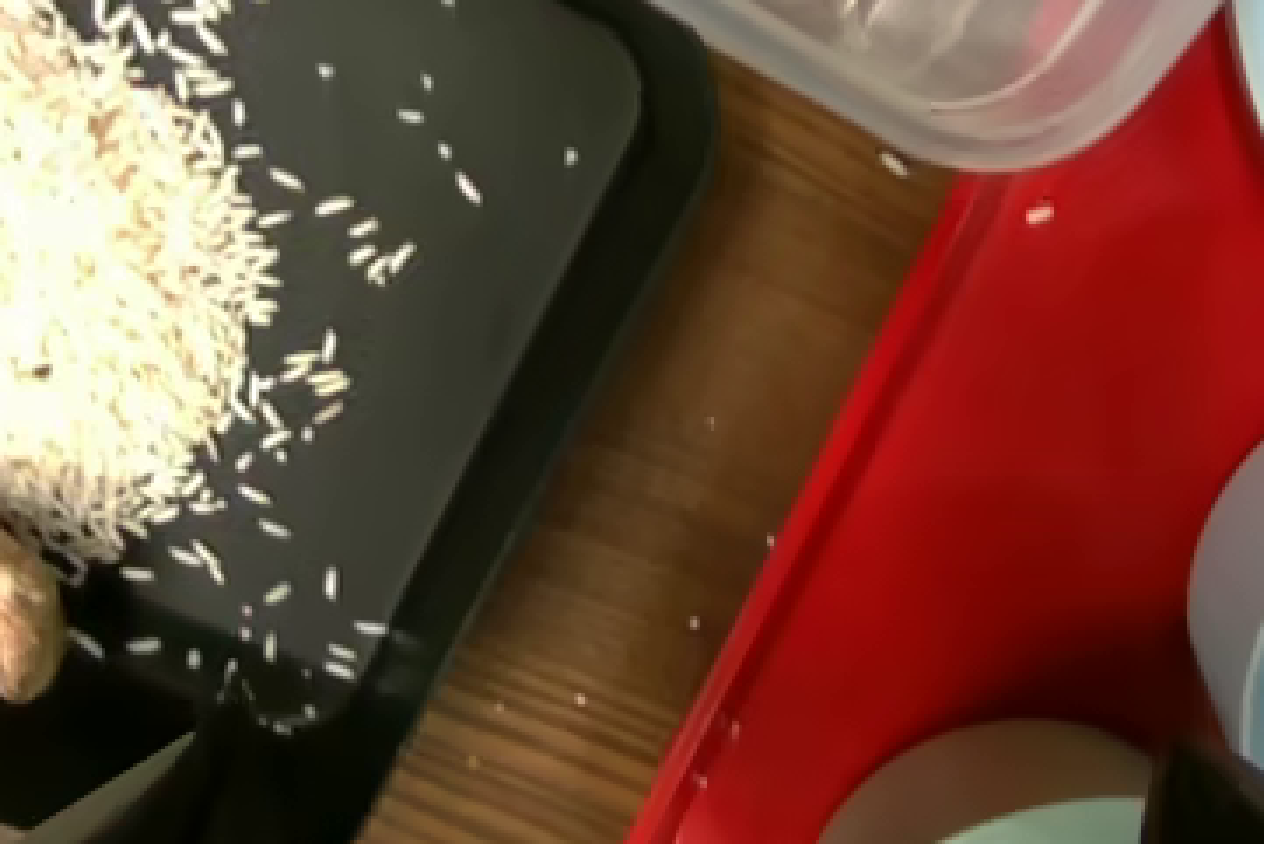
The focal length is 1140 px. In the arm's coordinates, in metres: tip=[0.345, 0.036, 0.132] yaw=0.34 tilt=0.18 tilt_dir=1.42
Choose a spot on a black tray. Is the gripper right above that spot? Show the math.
Black tray: pixel (533, 138)
Going straight down, the gripper lands at: (646, 348)
Offset right in the picture ≈ -0.021 m
Offset up in the picture ≈ 0.042 m
Picture right, in the arm's axes = (cos(yaw), sin(yaw)) = (cos(0.34), sin(0.34)) = (0.943, 0.333)
Picture up, in the arm's axes = (-sin(yaw), cos(yaw)) = (-0.333, 0.943)
Move = offset right × picture right + offset up × picture up = -0.021 × (0.943, 0.333) + 0.042 × (-0.333, 0.943) = (-0.034, 0.033) m
New position = tip + move = (0.345, 0.036) + (-0.034, 0.033) = (0.311, 0.069) m
Length of the move = √((-0.034)² + 0.033²) = 0.047 m
Lined up (within 0.02 m)? 0.047 ≥ 0.02, so no
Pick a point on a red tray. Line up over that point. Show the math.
Red tray: pixel (989, 562)
Going straight down, the gripper lands at: (646, 348)
Offset right in the picture ≈ 0.076 m
Offset up in the picture ≈ -0.049 m
Picture right, in the arm's axes = (cos(yaw), sin(yaw)) = (cos(0.34), sin(0.34)) = (0.943, 0.333)
Picture up, in the arm's axes = (-sin(yaw), cos(yaw)) = (-0.333, 0.943)
Move = offset right × picture right + offset up × picture up = 0.076 × (0.943, 0.333) + (-0.049) × (-0.333, 0.943) = (0.088, -0.021) m
New position = tip + move = (0.345, 0.036) + (0.088, -0.021) = (0.433, 0.015) m
Length of the move = √(0.088² + (-0.021)²) = 0.090 m
Lined up before moving (within 0.02 m)? 0.090 ≥ 0.02, so no
